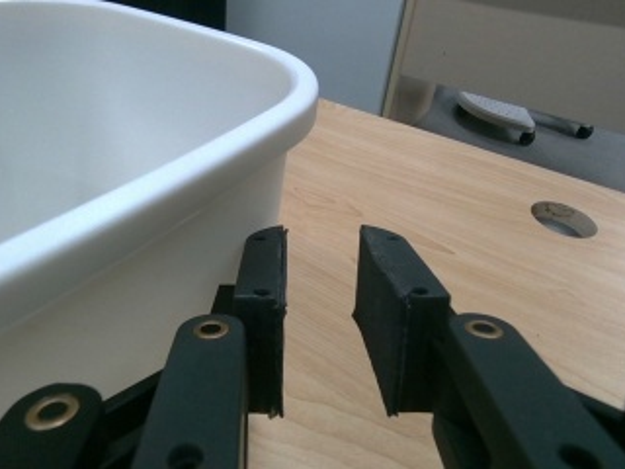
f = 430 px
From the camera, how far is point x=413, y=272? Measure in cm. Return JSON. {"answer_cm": 8.5}
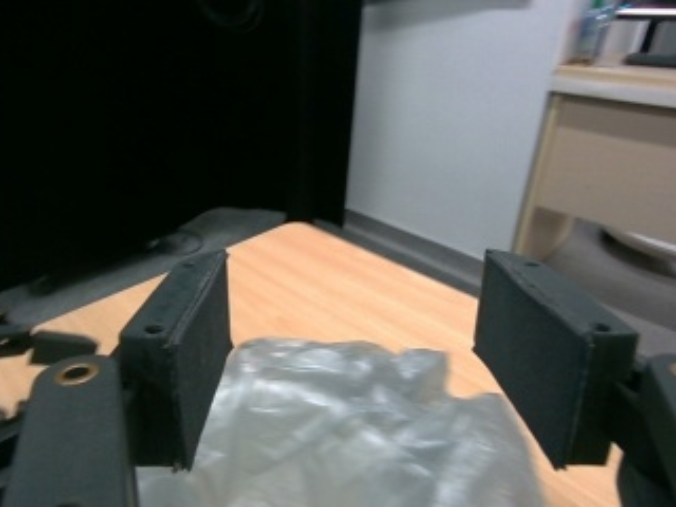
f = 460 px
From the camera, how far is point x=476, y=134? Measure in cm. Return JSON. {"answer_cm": 144.2}
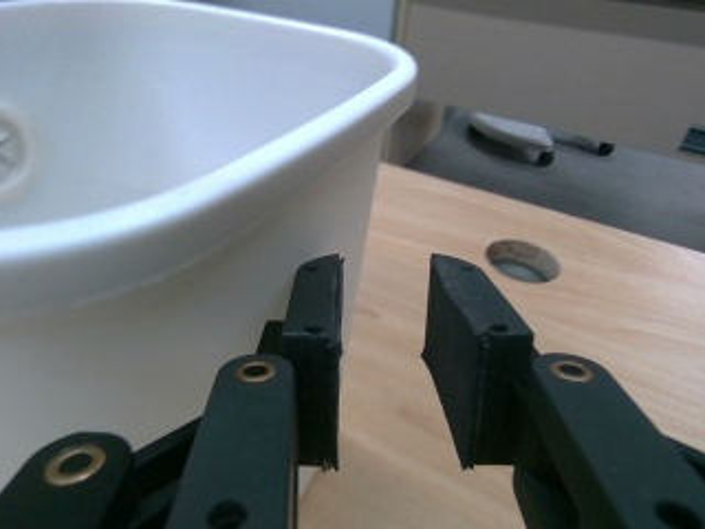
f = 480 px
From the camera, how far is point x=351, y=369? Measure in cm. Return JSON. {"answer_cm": 24.0}
